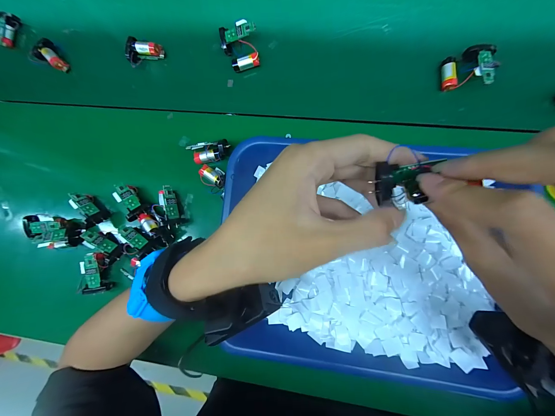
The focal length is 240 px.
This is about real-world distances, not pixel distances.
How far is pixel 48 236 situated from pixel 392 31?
0.533 metres

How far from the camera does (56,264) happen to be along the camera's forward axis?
45.7cm

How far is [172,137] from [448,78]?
690mm

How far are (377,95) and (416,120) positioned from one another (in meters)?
0.064

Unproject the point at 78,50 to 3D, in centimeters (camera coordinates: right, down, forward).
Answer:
(-30.9, -24.4, 36.8)

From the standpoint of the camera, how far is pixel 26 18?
1.279 ft

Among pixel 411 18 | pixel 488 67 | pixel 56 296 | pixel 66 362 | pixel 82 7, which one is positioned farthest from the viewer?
pixel 56 296

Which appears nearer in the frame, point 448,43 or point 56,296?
point 448,43

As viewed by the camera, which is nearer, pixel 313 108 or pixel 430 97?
pixel 430 97

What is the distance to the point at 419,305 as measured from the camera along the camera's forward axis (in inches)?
10.21

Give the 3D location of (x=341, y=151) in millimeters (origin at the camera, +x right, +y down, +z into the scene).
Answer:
(36, -32, 134)

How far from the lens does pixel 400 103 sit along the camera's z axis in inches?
12.86

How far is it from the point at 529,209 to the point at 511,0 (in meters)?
0.379

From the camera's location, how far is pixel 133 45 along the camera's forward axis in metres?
0.338

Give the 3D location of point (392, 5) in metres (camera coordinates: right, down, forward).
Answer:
(0.152, -0.268, 0.314)

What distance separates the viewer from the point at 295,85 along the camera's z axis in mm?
354

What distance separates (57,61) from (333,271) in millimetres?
499

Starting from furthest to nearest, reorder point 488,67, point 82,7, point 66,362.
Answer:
point 82,7
point 488,67
point 66,362

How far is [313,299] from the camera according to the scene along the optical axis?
0.923ft

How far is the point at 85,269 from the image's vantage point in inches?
11.84

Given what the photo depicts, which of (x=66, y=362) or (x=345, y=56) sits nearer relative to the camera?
(x=66, y=362)

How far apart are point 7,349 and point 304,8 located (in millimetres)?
1861

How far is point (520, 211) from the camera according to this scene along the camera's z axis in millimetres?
93
